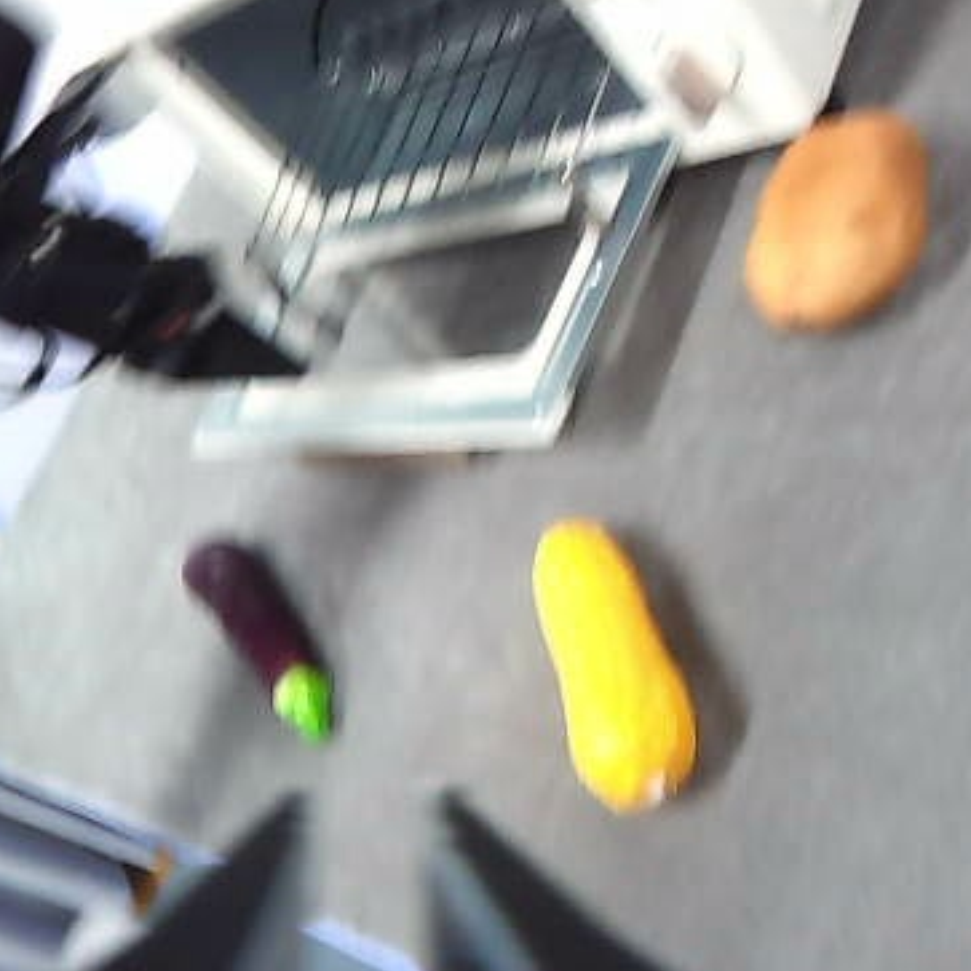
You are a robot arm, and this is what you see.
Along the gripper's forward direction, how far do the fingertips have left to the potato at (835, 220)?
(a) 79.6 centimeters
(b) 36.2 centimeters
(b) 36.2 centimeters
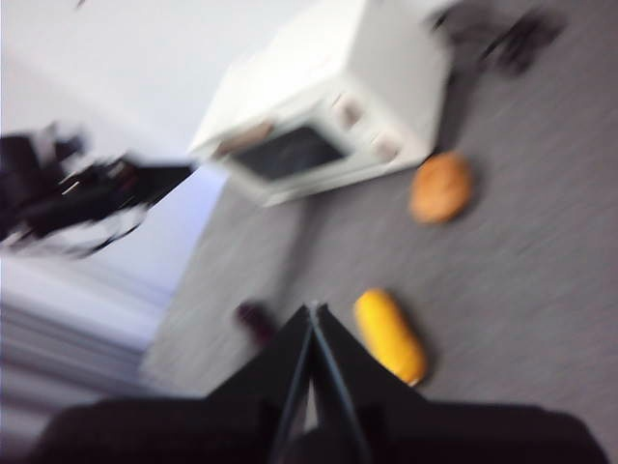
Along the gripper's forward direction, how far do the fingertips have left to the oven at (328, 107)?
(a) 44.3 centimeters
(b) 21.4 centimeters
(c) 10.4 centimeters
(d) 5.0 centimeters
(a) 44.3 centimeters
